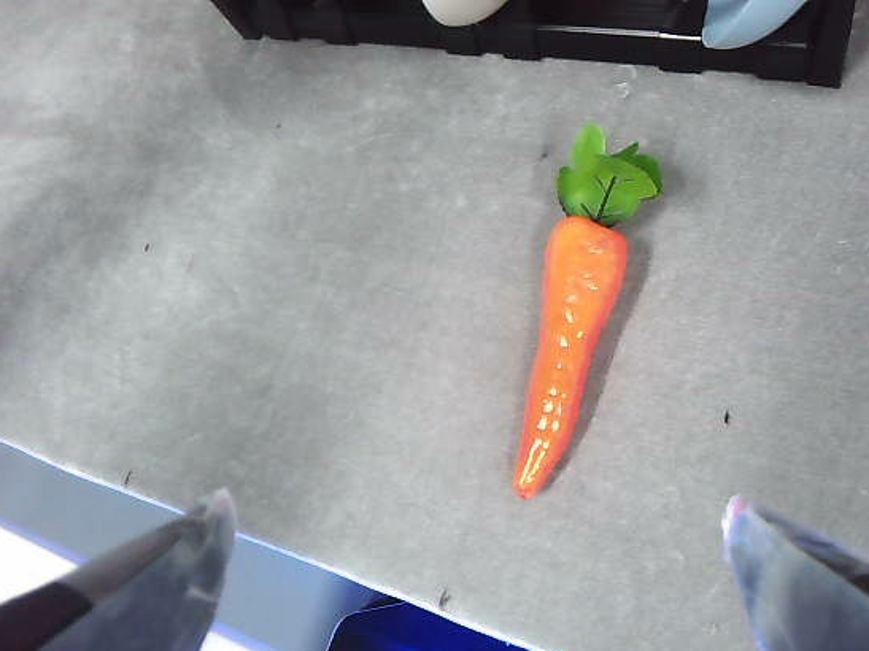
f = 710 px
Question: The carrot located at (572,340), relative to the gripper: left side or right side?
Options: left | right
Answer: right

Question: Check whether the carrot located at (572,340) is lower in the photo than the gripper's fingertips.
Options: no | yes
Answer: no

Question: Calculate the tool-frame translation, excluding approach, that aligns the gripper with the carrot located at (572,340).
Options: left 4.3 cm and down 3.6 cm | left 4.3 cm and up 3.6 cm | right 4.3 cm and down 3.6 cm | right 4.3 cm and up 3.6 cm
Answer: right 4.3 cm and down 3.6 cm

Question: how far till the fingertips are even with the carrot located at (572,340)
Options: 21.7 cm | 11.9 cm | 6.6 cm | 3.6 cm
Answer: 21.7 cm

